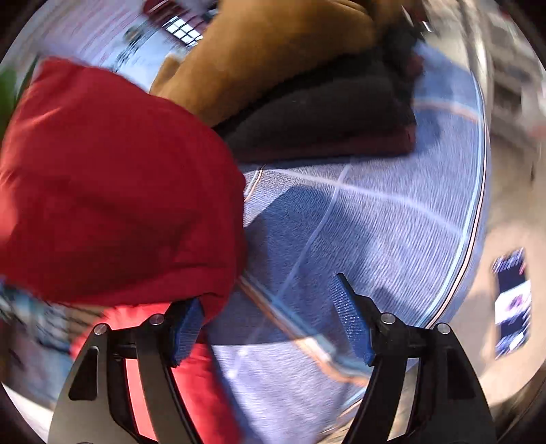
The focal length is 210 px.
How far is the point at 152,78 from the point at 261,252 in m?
2.789

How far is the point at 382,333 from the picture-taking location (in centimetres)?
6.7

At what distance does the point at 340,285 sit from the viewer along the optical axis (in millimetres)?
112

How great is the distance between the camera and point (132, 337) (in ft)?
0.217

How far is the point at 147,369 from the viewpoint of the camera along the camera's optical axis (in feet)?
0.159

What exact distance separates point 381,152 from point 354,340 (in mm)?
168

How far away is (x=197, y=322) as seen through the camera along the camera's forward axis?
0.307ft

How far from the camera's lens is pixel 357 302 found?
0.090m

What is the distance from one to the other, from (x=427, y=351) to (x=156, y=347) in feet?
0.356

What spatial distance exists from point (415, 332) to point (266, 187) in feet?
0.831

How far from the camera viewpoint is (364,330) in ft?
0.234

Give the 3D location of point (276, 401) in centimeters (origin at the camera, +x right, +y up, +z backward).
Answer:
(0.5, -18.9, -16.0)

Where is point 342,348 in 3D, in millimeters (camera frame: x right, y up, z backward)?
(60, -109, -148)

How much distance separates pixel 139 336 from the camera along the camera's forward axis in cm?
6.3

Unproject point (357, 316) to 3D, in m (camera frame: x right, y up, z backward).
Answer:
(0.038, -0.042, -0.081)

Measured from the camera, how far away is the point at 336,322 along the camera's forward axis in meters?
0.162

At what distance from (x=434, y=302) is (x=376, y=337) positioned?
0.086 metres
